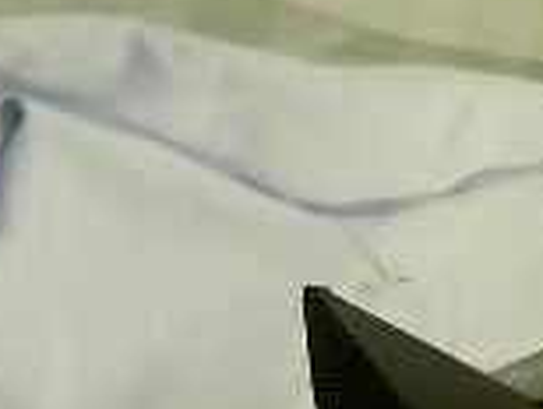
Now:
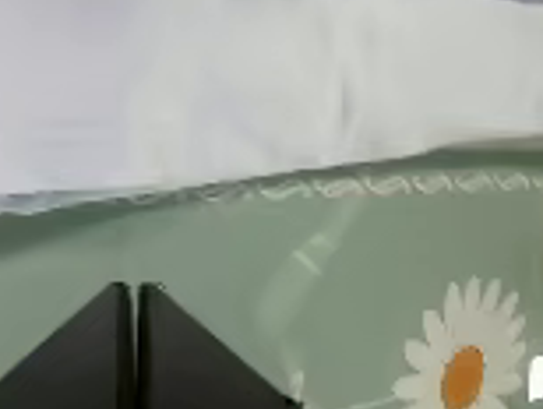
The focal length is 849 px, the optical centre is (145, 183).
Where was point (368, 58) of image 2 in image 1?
[440, 316]
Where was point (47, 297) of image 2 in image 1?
out of view
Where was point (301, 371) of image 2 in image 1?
out of view
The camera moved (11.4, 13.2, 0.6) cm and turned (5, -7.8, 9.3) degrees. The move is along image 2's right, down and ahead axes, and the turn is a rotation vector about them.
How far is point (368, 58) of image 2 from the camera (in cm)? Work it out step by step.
In image 1: (440, 316)
Lens distortion: small
With the camera's turn undone = (440, 316) rotated by (-5, 7.8, -9.3) degrees = (608, 340)
Parallax in y = 340 - 58 = 282 px
Pixels from centre = 340 - 183 = 157 px
Depth = (focal length * move down - pixels from centre * move ahead) / parallax = (849 * 13.2 - 157 * 0.6) / 282 = (11206.8 - 94.2) / 282 = 11112.6 / 282 = 39.4 cm
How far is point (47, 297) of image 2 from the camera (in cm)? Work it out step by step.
In image 1: out of view, so can't triangulate
Estimated depth ~ 30.9 cm
